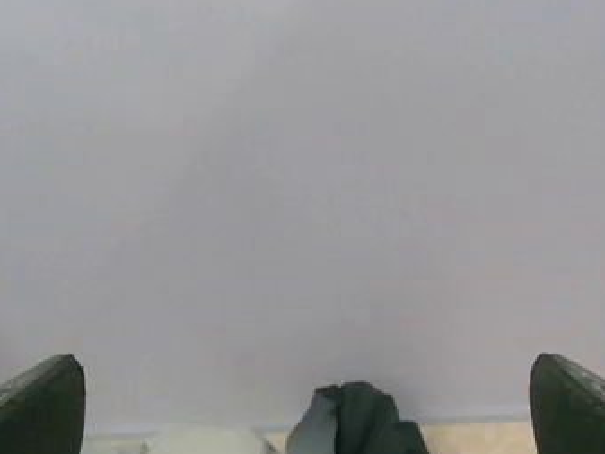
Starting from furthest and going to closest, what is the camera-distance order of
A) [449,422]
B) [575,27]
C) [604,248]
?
[449,422]
[604,248]
[575,27]

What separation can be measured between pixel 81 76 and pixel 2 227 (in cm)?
23.4

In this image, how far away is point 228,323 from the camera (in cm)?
97.7

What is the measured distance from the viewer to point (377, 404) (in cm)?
88.7

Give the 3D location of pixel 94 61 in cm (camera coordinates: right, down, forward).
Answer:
(-22.6, -17.8, 85.8)

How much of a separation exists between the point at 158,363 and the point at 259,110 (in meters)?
0.379

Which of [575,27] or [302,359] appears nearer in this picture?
[575,27]

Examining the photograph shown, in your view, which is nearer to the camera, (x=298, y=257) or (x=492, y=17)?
(x=492, y=17)

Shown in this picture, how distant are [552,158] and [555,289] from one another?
0.529 ft

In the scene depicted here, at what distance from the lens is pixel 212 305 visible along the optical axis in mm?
969

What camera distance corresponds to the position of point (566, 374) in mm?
126

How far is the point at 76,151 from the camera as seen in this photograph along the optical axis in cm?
90.8

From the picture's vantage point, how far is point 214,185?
89.8 centimetres

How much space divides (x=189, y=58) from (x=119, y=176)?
170mm

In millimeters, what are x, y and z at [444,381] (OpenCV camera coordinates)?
(178, 194, 963)

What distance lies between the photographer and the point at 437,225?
2.866ft

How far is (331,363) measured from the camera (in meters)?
0.978

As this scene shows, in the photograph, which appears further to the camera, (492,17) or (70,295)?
(70,295)

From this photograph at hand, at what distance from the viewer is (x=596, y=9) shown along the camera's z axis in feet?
2.455

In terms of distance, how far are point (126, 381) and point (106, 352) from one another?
50 mm

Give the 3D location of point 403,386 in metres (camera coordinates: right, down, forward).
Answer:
(0.128, 0.204, 0.976)

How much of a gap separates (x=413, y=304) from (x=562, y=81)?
1.005 feet

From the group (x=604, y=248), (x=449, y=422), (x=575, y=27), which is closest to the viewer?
(x=575, y=27)
